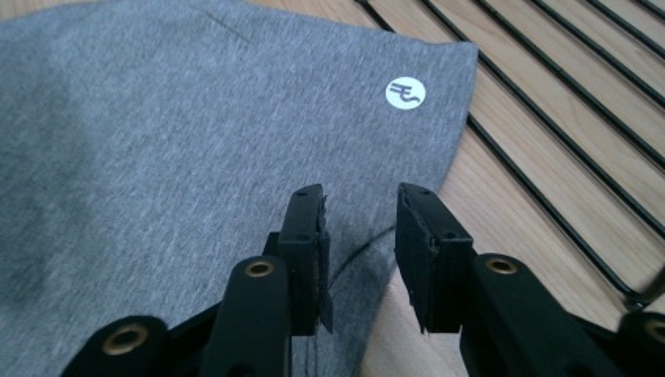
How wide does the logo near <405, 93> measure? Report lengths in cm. 1.8 centimeters.
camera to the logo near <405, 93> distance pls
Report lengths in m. 0.156 meters.
